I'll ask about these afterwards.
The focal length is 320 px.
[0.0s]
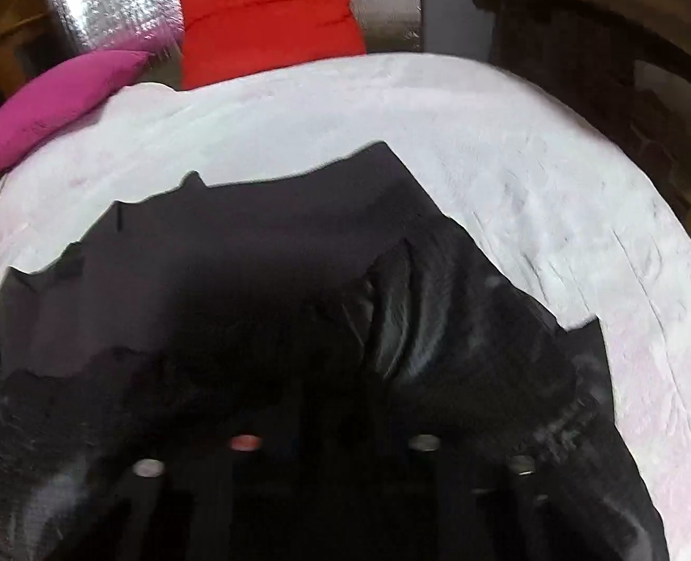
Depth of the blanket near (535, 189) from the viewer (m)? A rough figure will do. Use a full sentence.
The image puts the blanket near (535, 189) at a depth of 0.21 m.
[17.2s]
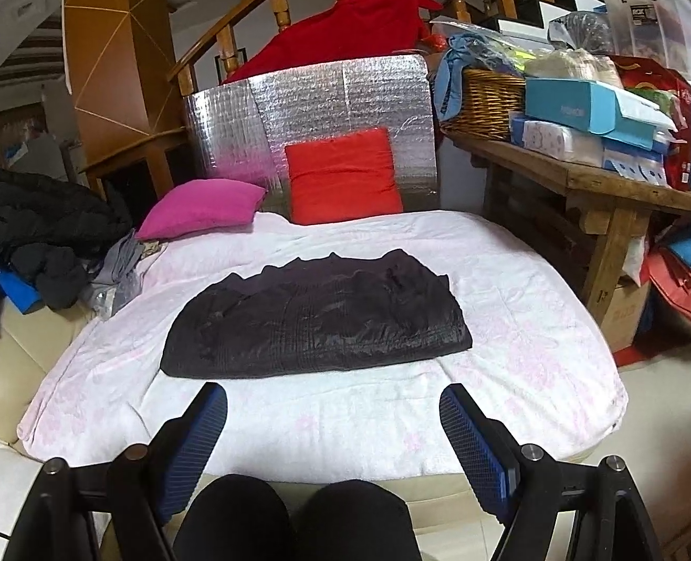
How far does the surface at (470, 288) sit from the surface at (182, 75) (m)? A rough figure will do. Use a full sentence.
The vector from the surface at (182, 75) to the surface at (470, 288) has a length of 1.36 m.
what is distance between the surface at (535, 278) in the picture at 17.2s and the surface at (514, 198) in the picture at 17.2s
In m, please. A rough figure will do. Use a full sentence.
The real-world distance between the surface at (535, 278) in the picture at 17.2s and the surface at (514, 198) in the picture at 17.2s is approximately 0.68 m.
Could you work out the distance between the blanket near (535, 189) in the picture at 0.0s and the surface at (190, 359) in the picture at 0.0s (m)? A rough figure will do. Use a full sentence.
The actual distance between the blanket near (535, 189) in the picture at 0.0s and the surface at (190, 359) in the picture at 0.0s is close to 0.26 m.
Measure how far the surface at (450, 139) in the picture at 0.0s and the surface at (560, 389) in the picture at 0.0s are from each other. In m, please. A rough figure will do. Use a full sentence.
A string stretched from the surface at (450, 139) in the picture at 0.0s to the surface at (560, 389) in the picture at 0.0s would measure 0.23 m.
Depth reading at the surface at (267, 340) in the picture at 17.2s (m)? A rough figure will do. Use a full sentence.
Relative to the camera, the surface at (267, 340) in the picture at 17.2s sits at a depth of 0.46 m.
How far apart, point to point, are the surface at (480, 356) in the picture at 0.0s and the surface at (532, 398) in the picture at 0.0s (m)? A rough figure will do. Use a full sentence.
The Euclidean distance from the surface at (480, 356) in the picture at 0.0s to the surface at (532, 398) in the picture at 0.0s measures 0.03 m.
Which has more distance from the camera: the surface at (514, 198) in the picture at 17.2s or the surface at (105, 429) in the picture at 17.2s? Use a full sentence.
From the camera's viewpoint, the farther of the surface at (105, 429) in the picture at 17.2s and the surface at (514, 198) in the picture at 17.2s is the surface at (514, 198) in the picture at 17.2s.
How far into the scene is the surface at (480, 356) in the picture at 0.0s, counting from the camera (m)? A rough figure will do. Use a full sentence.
The surface at (480, 356) in the picture at 0.0s appears at a camera distance of 0.12 m.
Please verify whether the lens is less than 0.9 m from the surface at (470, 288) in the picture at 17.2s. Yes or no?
yes
